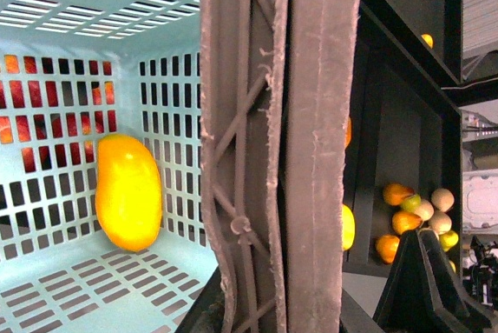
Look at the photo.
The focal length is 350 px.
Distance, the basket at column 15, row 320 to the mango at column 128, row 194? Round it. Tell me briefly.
Somewhere around 5 inches.
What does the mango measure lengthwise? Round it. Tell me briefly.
About 4 inches.
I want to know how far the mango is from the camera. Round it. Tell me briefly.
Estimated at 13 inches.
